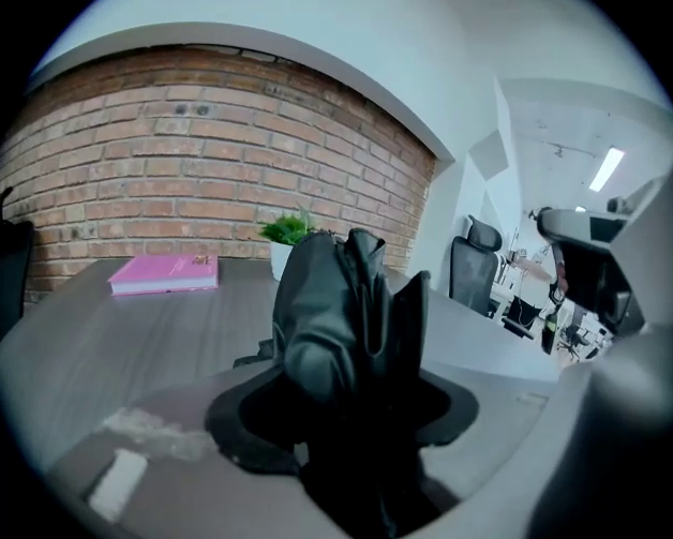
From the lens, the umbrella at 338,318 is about 0.088 metres away.
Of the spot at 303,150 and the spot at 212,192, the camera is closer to the spot at 212,192.
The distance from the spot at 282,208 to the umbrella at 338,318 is 0.488 metres.
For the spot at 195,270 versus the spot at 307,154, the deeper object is the spot at 307,154.
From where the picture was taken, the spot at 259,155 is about 0.394 metres away.
